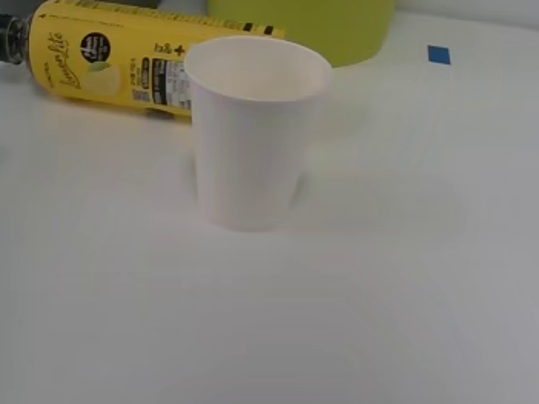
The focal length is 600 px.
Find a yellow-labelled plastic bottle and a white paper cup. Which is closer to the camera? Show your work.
Yellow-labelled plastic bottle: at (65, 46), depth ≈ 37.7 cm
White paper cup: at (252, 115), depth ≈ 27.0 cm
Comparison: 27.0 < 37.7
Closer to the camera: white paper cup
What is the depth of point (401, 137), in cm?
41.3
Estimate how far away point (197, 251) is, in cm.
31.0
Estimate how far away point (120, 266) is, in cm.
29.8
